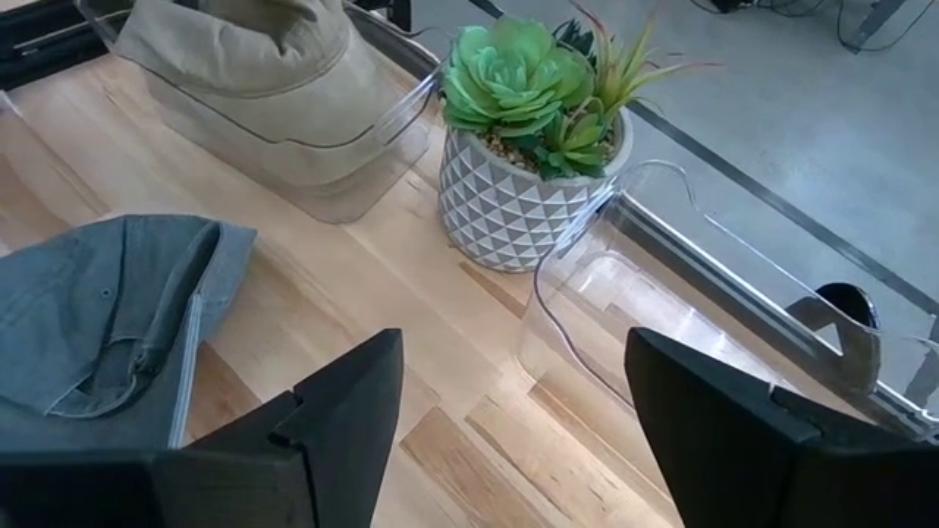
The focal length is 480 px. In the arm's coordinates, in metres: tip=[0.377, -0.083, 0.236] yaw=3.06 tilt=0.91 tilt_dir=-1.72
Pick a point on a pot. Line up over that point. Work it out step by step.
Pot: at (509, 211)
Where the gripper would land: (461, 485)
Error right in the image ≈ 0.026 m
Error up in the image ≈ 0.165 m
Image right, in the arm's axes = (cos(yaw), sin(yaw)) = (cos(3.06), sin(3.06)) = (-0.997, 0.082)
Image up, in the arm's axes = (-sin(yaw), cos(yaw)) = (-0.082, -0.997)
Move = error right × image right + error up × image up = 0.026 × (-0.997, 0.082) + 0.165 × (-0.082, -0.997) = (-0.039, -0.162) m
Goal = tip + move = (0.377, -0.083) + (-0.039, -0.162) = (0.338, -0.245) m
Distance to move = √((-0.039)² + (-0.162)²) = 0.167 m
Lined up before moving (within 0.02 m)? 0.167 ≥ 0.02, so no
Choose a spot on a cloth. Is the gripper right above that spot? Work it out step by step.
Cloth: at (119, 292)
Where the gripper would land: (461, 485)
Error right in the image ≈ -0.250 m
Error up in the image ≈ 0.120 m
Image right, in the arm's axes = (cos(yaw), sin(yaw)) = (cos(3.06), sin(3.06)) = (-0.997, 0.082)
Image up, in the arm's axes = (-sin(yaw), cos(yaw)) = (-0.082, -0.997)
Move = error right × image right + error up × image up = -0.250 × (-0.997, 0.082) + 0.120 × (-0.082, -0.997) = (0.239, -0.140) m
Goal = tip + move = (0.377, -0.083) + (0.239, -0.140) = (0.616, -0.223) m
Distance to move = √(0.239² + (-0.140)²) = 0.277 m
Lined up (within 0.02 m)? 0.277 ≥ 0.02, so no
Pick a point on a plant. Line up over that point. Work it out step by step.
Plant: at (520, 78)
Where the gripper would land: (461, 485)
Error right in the image ≈ 0.024 m
Error up in the image ≈ 0.213 m
Image right, in the arm's axes = (cos(yaw), sin(yaw)) = (cos(3.06), sin(3.06)) = (-0.997, 0.082)
Image up, in the arm's axes = (-sin(yaw), cos(yaw)) = (-0.082, -0.997)
Move = error right × image right + error up × image up = 0.024 × (-0.997, 0.082) + 0.213 × (-0.082, -0.997) = (-0.041, -0.210) m
Goal = tip + move = (0.377, -0.083) + (-0.041, -0.210) = (0.336, -0.293) m
Distance to move = √((-0.041)² + (-0.210)²) = 0.214 m
Lined up before moving (within 0.02 m)? 0.214 ≥ 0.02, so no
